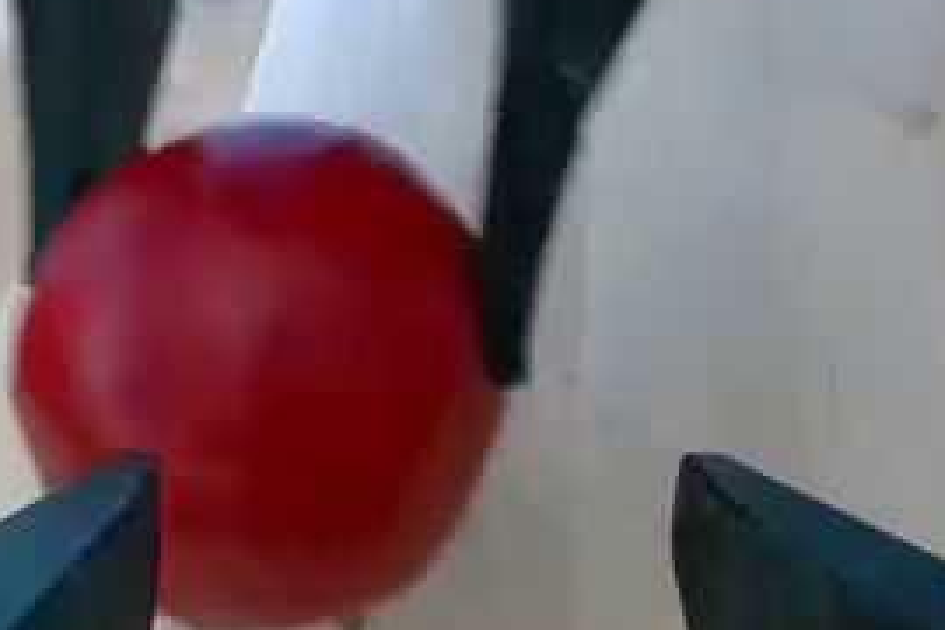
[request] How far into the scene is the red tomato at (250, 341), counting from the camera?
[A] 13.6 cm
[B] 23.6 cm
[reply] [A]
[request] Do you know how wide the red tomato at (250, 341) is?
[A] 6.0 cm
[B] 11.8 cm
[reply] [A]
